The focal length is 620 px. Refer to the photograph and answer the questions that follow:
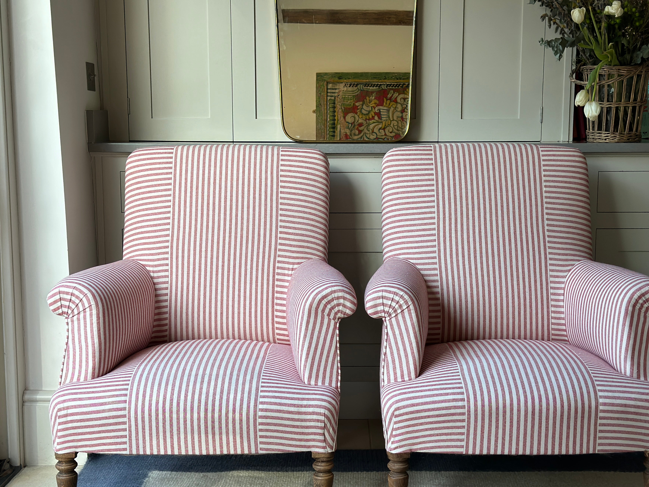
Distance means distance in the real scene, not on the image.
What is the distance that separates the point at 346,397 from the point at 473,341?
2.06 ft

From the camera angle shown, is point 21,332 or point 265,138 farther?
point 265,138

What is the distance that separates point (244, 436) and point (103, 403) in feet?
1.07

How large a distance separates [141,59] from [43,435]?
1.28m

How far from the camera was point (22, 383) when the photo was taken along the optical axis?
1898mm

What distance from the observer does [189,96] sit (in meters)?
2.23

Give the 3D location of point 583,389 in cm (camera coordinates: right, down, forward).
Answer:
(58, 33, 138)

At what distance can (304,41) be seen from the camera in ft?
7.05

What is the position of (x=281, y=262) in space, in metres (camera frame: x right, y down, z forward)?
(-0.12, 0.06, 1.81)

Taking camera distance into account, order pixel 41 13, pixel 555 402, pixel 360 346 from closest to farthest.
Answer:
pixel 555 402, pixel 41 13, pixel 360 346

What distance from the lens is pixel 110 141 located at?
2228mm

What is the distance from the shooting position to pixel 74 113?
1.96 metres

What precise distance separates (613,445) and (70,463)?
1263 mm

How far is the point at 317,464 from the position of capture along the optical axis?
4.81 ft

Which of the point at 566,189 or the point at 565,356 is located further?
the point at 566,189

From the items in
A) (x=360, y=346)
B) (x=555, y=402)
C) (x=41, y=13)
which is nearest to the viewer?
(x=555, y=402)

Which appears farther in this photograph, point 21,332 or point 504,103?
point 504,103

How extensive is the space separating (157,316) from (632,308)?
125 centimetres

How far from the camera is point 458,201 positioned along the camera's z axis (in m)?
1.84

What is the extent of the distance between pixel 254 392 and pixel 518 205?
37.8 inches

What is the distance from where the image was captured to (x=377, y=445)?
6.50 ft

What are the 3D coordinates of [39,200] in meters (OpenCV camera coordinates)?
(-0.84, -0.13, 1.85)

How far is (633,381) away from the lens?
141 centimetres
